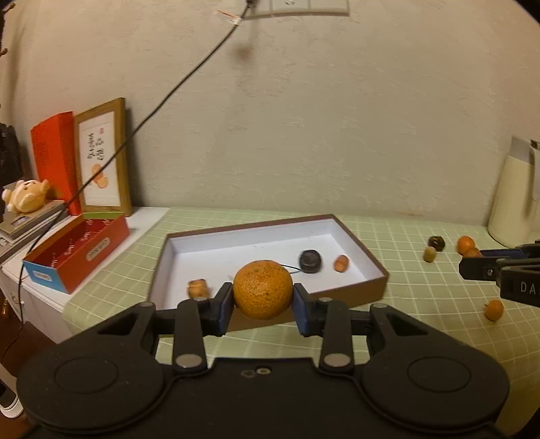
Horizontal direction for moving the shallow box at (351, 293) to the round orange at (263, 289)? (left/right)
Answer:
left
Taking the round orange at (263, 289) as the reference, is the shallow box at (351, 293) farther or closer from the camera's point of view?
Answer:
farther
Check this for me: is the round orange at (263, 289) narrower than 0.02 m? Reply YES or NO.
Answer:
NO.
